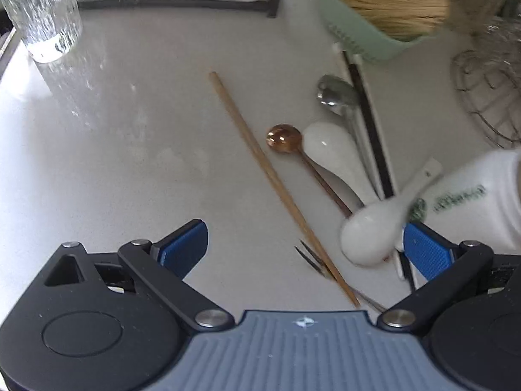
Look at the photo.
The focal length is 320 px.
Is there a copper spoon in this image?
Yes.
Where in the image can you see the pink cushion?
This image doesn't seem to have a pink cushion in it.
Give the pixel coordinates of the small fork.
(325,271)
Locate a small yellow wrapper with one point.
I don't see a small yellow wrapper.
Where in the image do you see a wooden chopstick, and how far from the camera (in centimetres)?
(281,187), 28 cm
